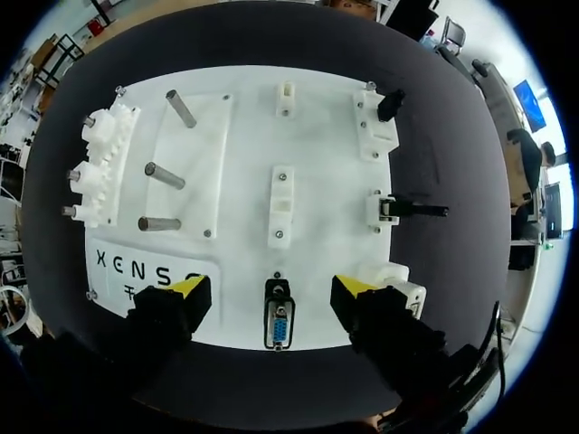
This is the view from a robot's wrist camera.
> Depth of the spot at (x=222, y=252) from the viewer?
13.2 cm, roughly.
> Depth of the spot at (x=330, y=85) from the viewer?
14.8 cm, roughly.
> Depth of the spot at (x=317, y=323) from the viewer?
13.4 cm, roughly.
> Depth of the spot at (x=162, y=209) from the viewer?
12.6 cm, roughly.
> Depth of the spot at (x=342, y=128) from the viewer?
14.5 cm, roughly.
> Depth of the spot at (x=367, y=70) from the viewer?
16.3 cm, roughly.
